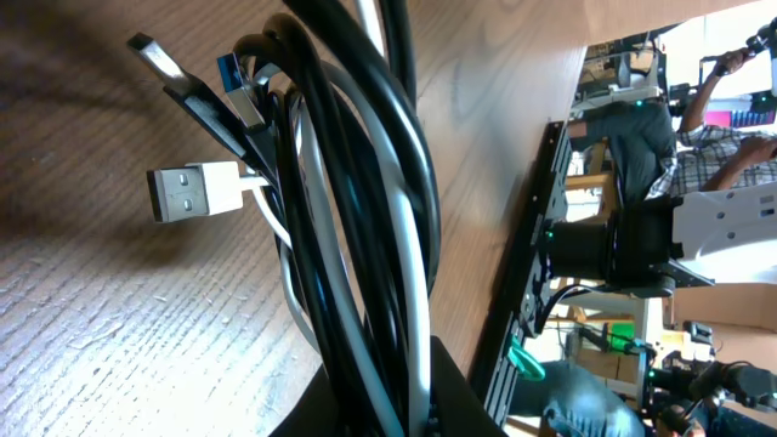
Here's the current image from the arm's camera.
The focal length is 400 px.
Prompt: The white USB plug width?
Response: 1.7 centimeters or so.

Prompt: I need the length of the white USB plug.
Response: I make the white USB plug about 2.7 centimeters.

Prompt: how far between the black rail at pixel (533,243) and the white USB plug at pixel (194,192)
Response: Close to 37.6 centimeters.

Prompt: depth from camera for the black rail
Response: About 42.8 centimeters.

